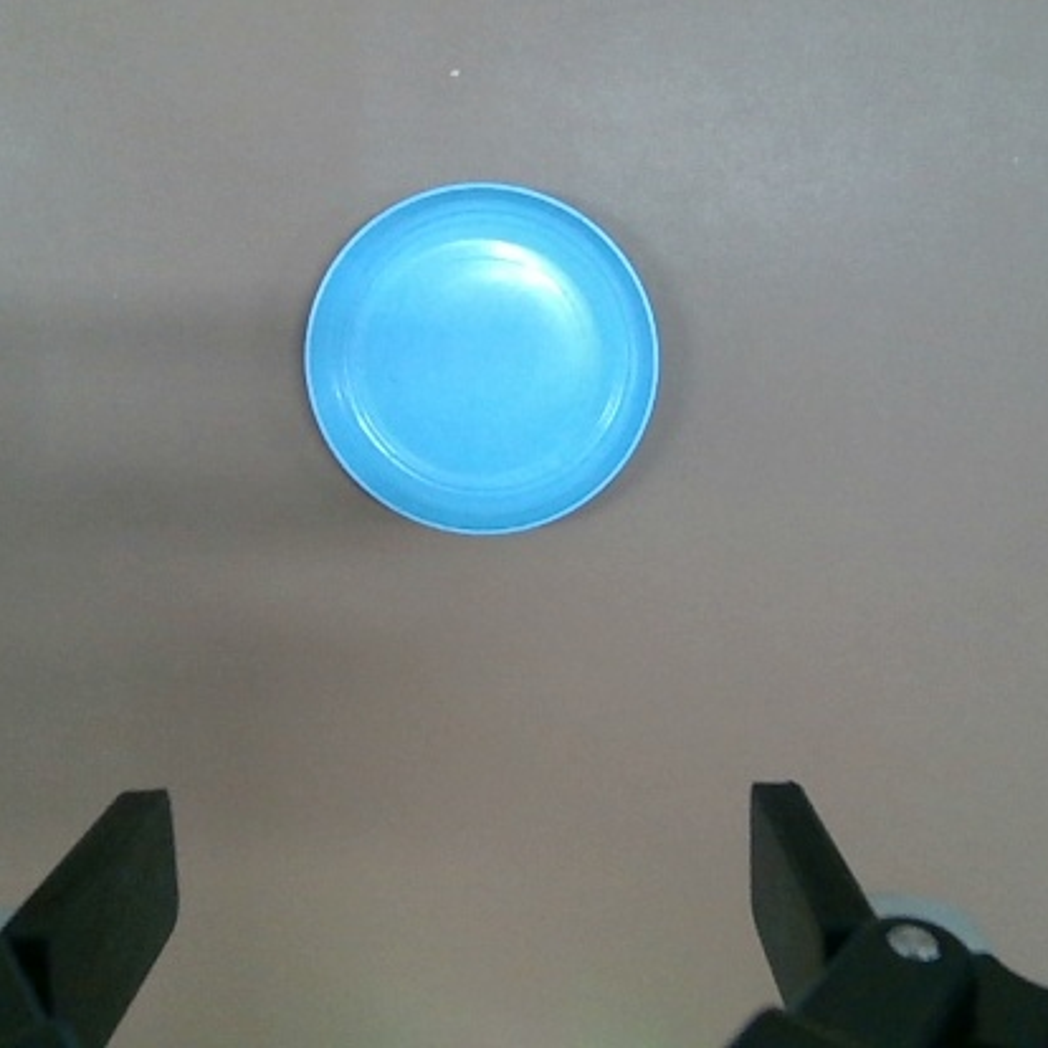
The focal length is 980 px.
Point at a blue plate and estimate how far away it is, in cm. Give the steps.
Pixel: (479, 325)
Edge pixels: (307, 358), (656, 358)
Apparent size = 656 - 307 = 349 px
Physical size: about 19.6 cm
Depth = focal length * physical size / apparent size = 980 * 19.6 / 349 = 55.0 cm
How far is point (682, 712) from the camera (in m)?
0.617
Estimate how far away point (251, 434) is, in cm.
58.1
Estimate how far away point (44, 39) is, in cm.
53.3
